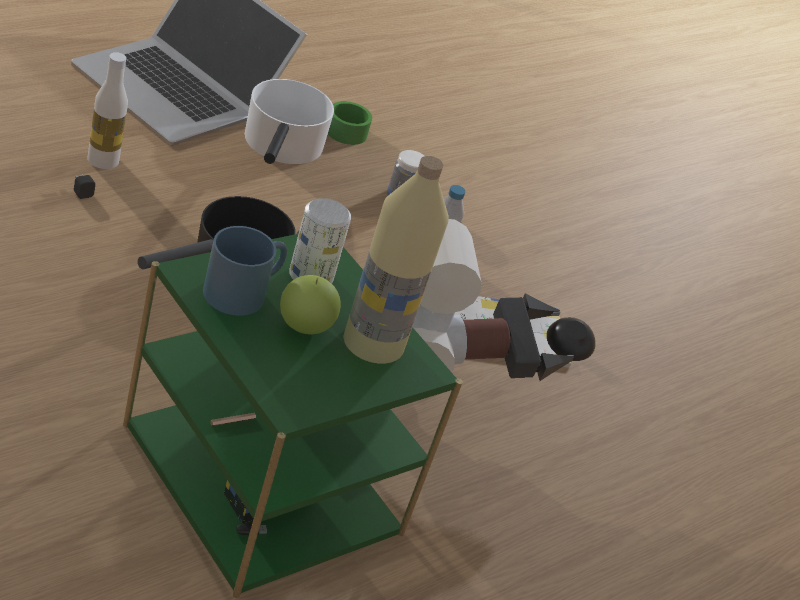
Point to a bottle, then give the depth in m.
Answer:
(109, 117), 2.575 m

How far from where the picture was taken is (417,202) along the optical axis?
5.798 feet

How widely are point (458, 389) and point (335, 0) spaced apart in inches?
67.43

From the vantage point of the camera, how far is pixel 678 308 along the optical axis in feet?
9.102

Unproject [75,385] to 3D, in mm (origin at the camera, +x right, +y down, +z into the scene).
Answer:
(-514, 136, 2201)

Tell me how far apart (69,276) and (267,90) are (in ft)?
2.253

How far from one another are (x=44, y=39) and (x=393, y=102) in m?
0.764

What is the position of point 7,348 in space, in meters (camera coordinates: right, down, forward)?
(-0.629, 0.078, 2.225)

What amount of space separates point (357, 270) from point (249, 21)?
1.050 meters

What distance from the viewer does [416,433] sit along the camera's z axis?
2.313 meters

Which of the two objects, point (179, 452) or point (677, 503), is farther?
point (677, 503)

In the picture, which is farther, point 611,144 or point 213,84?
point 611,144

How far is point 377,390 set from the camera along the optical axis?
1.877m

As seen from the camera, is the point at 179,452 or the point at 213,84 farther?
the point at 213,84

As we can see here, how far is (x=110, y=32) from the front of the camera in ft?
9.931

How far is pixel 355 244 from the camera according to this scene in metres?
2.667

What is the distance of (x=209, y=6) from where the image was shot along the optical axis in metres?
2.975

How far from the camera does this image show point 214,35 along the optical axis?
2.961m
